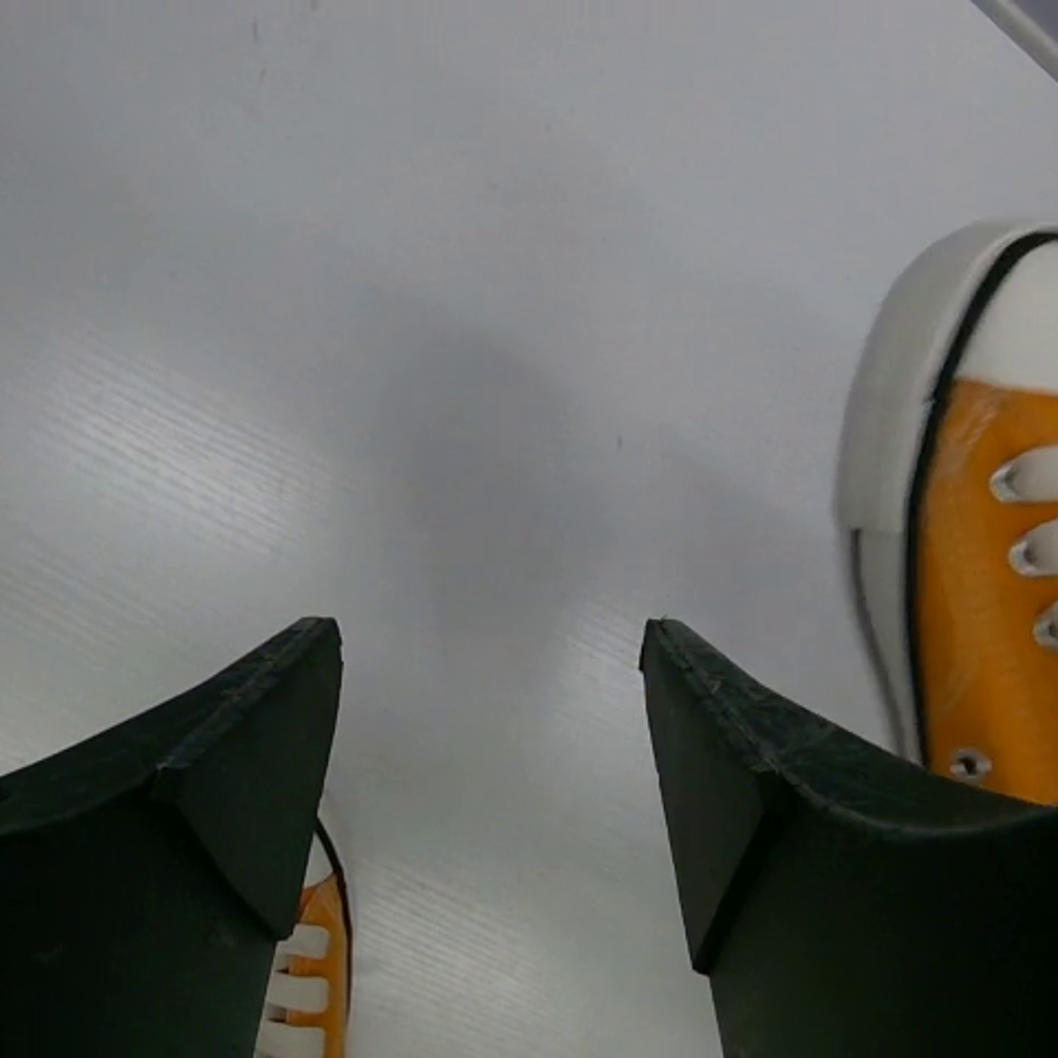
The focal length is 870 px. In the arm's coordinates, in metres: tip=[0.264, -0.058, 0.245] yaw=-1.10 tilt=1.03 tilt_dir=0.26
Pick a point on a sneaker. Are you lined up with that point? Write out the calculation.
Sneaker: pixel (1019, 508)
Where the gripper would land, going straight down: (329, 632)
Gap right in the picture ≈ 0.125 m
Gap up in the picture ≈ 0.027 m
Picture right, in the arm's axes = (cos(yaw), sin(yaw)) = (cos(-1.10), sin(-1.10)) = (0.454, -0.891)
Picture up, in the arm's axes = (-sin(yaw), cos(yaw)) = (0.891, 0.454)
Move = gap right · picture right + gap up · picture up = 0.125 · (0.454, -0.891) + 0.027 · (0.891, 0.454) = (0.081, -0.099) m
Goal = tip + move = (0.264, -0.058) + (0.081, -0.099) = (0.345, -0.157) m
Distance to move = √(0.081² + (-0.099)²) = 0.128 m
Lined up (within 0.02 m)? 0.128 ≥ 0.02, so no
